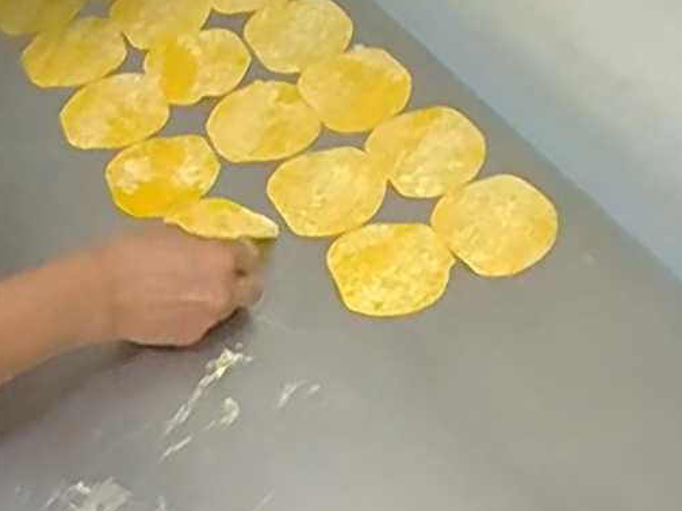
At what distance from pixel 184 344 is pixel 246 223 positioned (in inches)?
4.88

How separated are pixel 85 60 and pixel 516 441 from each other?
0.43m

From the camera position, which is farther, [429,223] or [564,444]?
[429,223]

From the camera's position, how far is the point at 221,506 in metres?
0.53

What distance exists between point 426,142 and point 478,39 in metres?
0.12

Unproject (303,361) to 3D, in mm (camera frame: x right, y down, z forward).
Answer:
(-26, 70, 593)

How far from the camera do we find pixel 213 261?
534 millimetres

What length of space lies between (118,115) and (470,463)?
1.193ft

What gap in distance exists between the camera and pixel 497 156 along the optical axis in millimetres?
724

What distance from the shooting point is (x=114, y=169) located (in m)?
0.65

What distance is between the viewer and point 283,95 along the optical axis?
718 mm

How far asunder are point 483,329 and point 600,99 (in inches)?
8.36

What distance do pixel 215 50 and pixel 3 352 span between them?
0.37 metres

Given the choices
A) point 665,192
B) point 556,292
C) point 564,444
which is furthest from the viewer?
point 665,192

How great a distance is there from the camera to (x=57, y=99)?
2.234 feet

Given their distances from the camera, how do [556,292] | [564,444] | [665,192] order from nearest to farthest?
[564,444] → [556,292] → [665,192]

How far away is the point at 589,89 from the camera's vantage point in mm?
736

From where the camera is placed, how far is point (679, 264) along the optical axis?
722mm

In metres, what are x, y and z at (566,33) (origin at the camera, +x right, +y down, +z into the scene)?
(0.154, -0.160, 0.742)

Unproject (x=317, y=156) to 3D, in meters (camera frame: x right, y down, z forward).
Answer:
(-0.022, -0.073, 0.687)

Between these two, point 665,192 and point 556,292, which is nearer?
point 556,292

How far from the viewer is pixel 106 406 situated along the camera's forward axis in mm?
551
